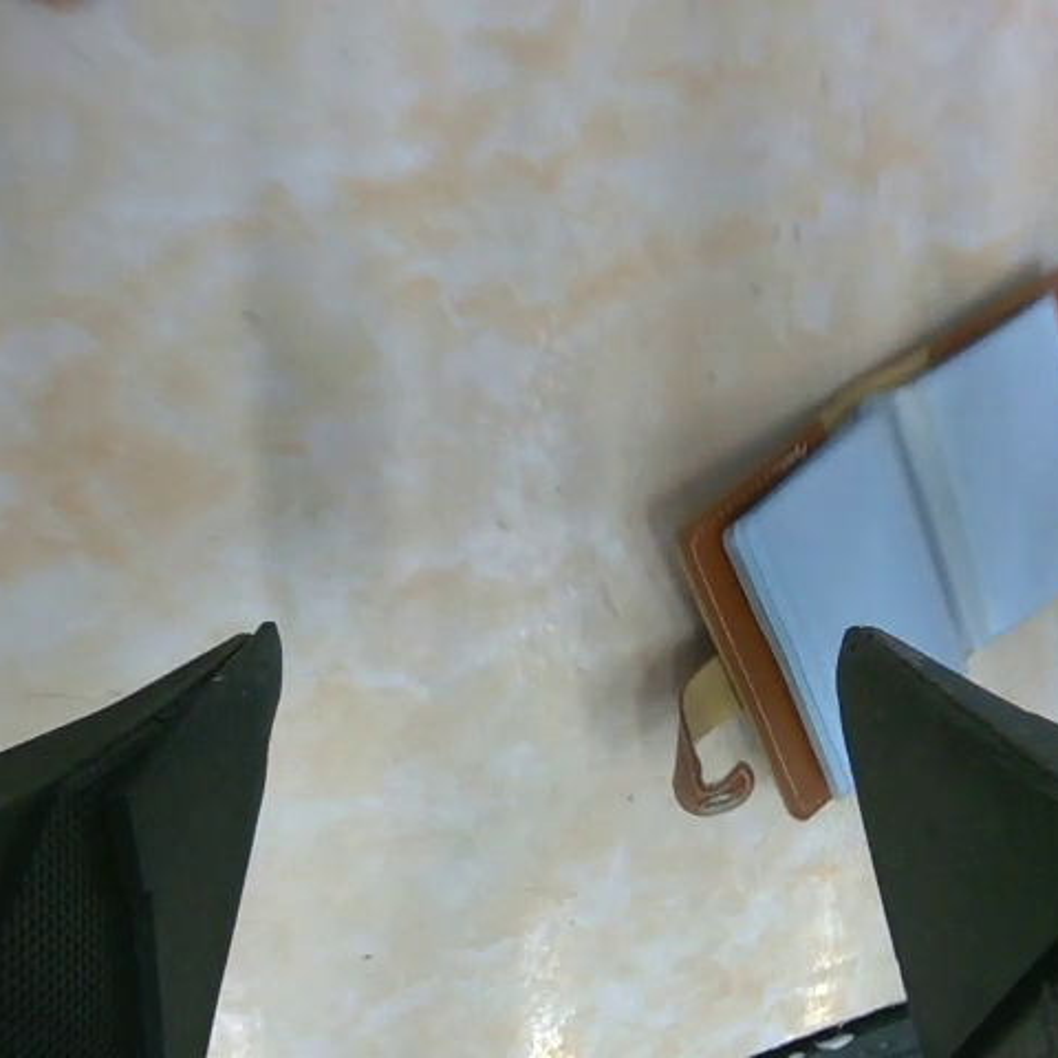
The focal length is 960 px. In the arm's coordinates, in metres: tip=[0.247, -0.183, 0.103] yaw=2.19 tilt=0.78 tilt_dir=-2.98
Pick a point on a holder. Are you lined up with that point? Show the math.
Holder: pixel (931, 530)
Going straight down, the gripper lands at: (407, 544)
Gap right in the image ≈ 0.157 m
Gap up in the image ≈ -0.007 m
Image right, in the arm's axes = (cos(yaw), sin(yaw)) = (cos(2.19), sin(2.19)) = (-0.580, 0.814)
Image up, in the arm's axes = (-sin(yaw), cos(yaw)) = (-0.814, -0.580)
Move = gap right × image right + gap up × image up = 0.157 × (-0.580, 0.814) + (-0.007) × (-0.814, -0.580) = (-0.085, 0.132) m
Target = tip + move = (0.247, -0.183) + (-0.085, 0.132) = (0.162, -0.051) m
Length of the move = √((-0.085)² + 0.132²) = 0.157 m
Lined up (within 0.02 m)? 0.157 ≥ 0.02, so no
